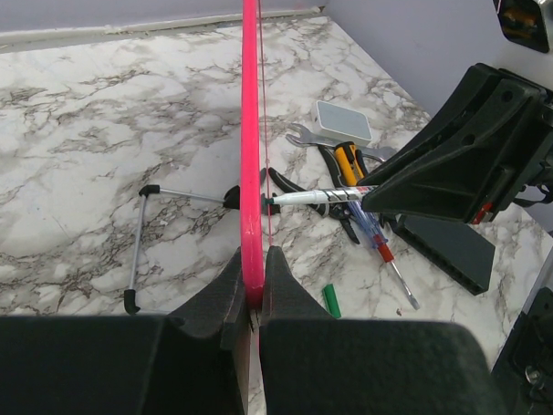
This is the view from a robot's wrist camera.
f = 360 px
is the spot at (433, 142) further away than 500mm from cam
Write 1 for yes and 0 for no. 0
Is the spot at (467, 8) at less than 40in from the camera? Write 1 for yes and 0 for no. 1
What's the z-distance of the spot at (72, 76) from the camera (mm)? Depth: 474mm.
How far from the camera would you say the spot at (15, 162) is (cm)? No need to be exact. Maybe 38cm.
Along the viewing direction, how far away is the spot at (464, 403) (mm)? 29mm or so.
